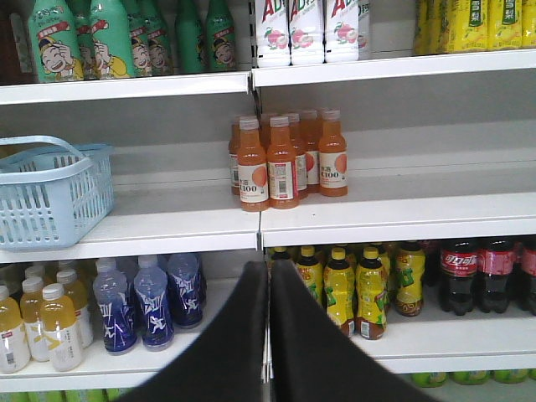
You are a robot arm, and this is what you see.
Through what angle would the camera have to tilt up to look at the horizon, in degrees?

20

